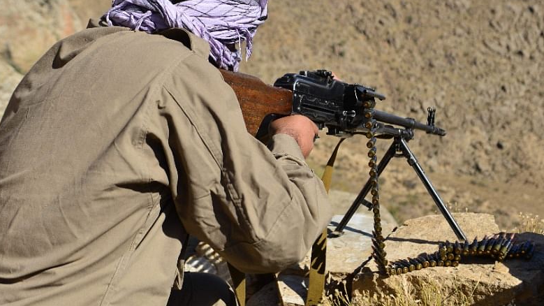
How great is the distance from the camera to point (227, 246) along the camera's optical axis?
4.88 feet

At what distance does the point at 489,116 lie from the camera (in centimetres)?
1725

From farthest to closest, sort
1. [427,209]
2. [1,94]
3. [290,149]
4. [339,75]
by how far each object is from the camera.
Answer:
[339,75], [427,209], [1,94], [290,149]

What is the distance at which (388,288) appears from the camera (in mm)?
2481

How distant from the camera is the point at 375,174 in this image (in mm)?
2470

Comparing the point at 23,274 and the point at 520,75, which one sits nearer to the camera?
the point at 23,274

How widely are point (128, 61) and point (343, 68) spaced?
17.3 metres

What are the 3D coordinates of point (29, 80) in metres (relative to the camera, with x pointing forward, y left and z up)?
(1.55, 0.68, 0.20)

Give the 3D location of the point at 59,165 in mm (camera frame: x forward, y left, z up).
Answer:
(1300, 507, -31)

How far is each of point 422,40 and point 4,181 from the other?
19.8 m

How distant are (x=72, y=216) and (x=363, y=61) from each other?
59.8 ft

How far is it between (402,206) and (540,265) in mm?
9047

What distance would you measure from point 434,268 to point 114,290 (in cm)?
158

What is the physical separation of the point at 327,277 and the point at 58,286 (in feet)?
5.59

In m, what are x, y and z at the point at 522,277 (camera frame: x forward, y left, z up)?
(2.31, -1.07, -0.53)

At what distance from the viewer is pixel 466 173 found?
15256 mm

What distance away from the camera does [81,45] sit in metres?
1.53

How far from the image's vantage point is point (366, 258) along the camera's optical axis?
2.89m

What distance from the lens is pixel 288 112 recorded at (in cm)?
224

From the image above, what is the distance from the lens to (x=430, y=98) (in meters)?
17.5

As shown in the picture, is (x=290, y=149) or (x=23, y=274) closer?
(x=23, y=274)

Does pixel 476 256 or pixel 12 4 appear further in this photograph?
pixel 12 4

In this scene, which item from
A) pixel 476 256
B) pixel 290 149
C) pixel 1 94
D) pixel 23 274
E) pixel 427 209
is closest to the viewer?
pixel 23 274
